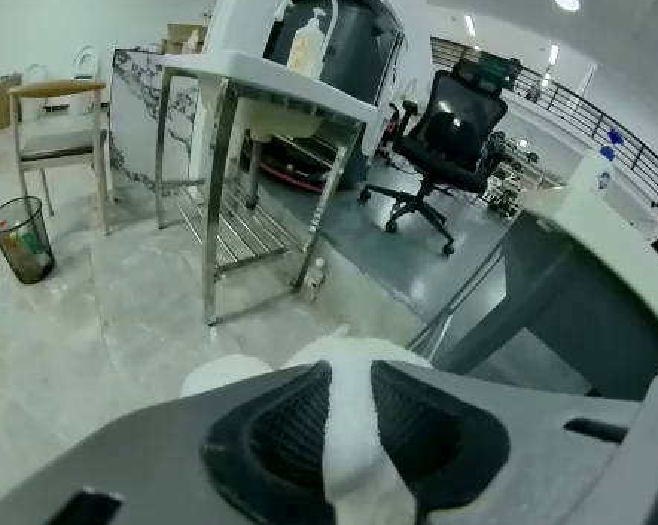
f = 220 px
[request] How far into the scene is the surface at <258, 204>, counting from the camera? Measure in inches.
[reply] 42.8
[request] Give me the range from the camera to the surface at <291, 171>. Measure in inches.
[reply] 42.8
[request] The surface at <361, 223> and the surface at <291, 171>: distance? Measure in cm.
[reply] 44.5
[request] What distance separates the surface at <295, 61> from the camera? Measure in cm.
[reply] 62.3
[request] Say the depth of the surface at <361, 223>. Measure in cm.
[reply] 110.5
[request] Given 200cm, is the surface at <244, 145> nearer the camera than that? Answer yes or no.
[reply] Yes.
